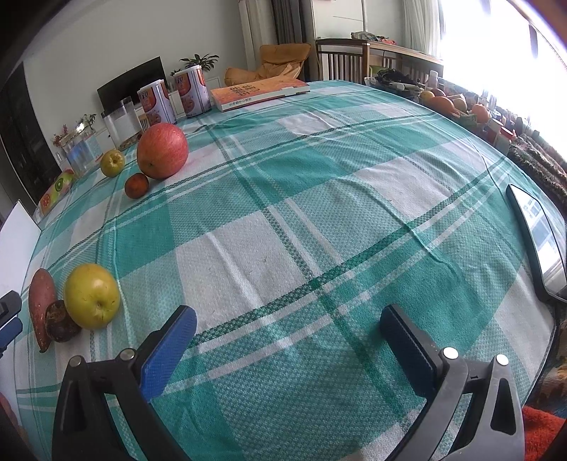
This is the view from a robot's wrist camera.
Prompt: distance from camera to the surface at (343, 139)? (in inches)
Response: 9.4 inches from the camera.

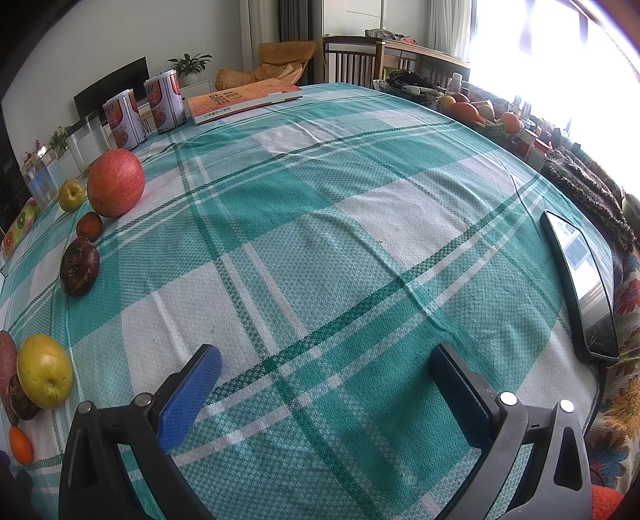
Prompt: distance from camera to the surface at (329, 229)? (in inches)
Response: 6.3 inches from the camera.

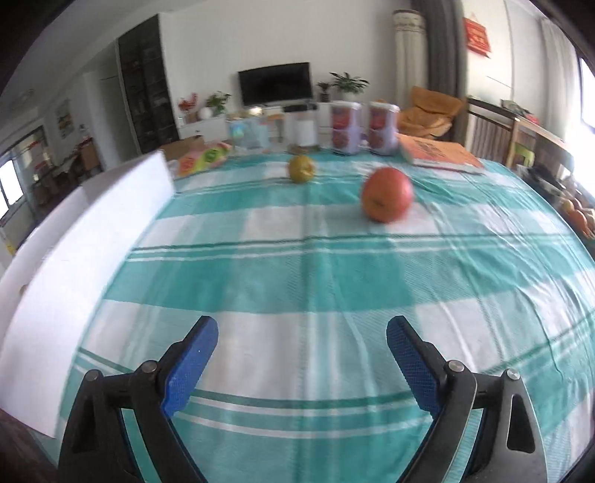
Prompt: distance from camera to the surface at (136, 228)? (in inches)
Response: 11.5 inches from the camera.

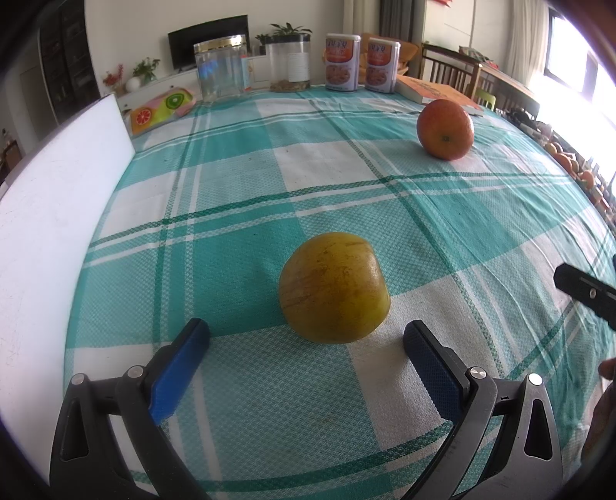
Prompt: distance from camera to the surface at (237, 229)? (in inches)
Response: 6.0 inches from the camera.

